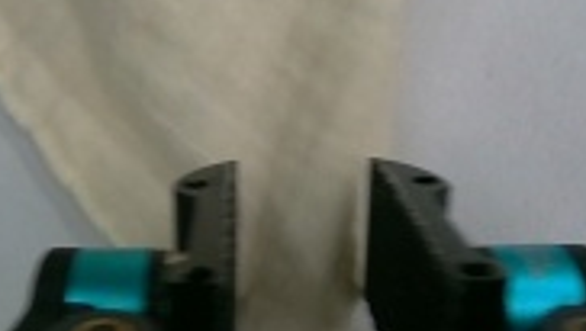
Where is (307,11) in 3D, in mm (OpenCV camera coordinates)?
(2, -25, 115)

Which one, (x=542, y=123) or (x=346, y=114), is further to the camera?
(x=542, y=123)

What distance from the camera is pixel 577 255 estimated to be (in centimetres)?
7.9

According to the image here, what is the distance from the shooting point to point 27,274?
0.12 metres

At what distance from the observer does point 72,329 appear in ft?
0.21

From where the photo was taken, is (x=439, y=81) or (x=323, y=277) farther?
(x=439, y=81)

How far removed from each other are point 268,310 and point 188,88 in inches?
1.39

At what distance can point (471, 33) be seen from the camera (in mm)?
134

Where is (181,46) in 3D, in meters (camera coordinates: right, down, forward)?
(-0.018, -0.019, 0.110)

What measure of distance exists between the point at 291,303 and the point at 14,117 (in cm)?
6.9

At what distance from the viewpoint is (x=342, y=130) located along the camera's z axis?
10.3 centimetres

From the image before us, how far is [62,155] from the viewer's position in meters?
0.13

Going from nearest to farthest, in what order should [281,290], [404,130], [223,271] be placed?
1. [223,271]
2. [281,290]
3. [404,130]

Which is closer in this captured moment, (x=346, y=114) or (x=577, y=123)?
(x=346, y=114)

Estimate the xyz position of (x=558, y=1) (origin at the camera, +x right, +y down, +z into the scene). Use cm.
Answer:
(4.9, -3.0, 13.6)

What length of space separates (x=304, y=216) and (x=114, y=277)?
33 mm

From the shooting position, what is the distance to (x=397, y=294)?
85 millimetres

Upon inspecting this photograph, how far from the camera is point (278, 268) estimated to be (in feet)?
0.32

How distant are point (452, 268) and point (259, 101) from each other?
1.72 inches

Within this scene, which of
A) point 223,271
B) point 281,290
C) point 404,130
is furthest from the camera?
point 404,130

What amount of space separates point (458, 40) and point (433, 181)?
0.167 ft

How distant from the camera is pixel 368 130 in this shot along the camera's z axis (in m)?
0.10

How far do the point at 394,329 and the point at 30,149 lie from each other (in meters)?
0.08
